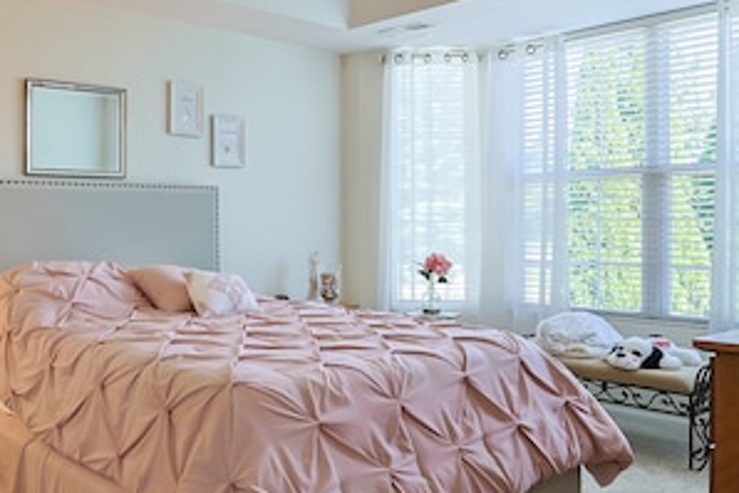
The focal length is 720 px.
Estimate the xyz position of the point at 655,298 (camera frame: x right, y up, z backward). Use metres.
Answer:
(1.68, -0.32, -4.96)

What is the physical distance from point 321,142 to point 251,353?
3.20m

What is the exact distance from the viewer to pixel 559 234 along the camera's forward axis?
519cm

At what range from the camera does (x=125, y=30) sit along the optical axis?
13.3 feet

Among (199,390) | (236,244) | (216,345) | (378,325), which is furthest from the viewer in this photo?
(236,244)

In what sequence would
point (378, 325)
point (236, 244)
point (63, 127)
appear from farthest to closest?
point (236, 244) → point (63, 127) → point (378, 325)

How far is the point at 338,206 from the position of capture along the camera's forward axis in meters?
5.59

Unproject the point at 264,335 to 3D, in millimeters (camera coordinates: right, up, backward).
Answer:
(-425, -350, -2825)

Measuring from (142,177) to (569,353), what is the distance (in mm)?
2651

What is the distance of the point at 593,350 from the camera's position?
4.44m

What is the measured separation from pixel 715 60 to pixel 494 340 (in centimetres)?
279

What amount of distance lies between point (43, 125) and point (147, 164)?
0.71 meters

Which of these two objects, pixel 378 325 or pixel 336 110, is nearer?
pixel 378 325

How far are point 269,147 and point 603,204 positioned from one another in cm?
220

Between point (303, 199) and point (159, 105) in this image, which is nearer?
point (159, 105)

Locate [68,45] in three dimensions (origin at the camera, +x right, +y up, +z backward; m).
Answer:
(-1.69, 1.14, -3.80)

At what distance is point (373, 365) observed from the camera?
231cm

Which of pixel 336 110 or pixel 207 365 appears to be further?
pixel 336 110

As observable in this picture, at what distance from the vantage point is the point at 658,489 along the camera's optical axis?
12.0 feet

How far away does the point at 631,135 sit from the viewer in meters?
5.03

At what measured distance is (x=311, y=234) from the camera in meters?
5.34

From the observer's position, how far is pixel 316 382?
2.08 metres

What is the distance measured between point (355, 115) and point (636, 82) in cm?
180
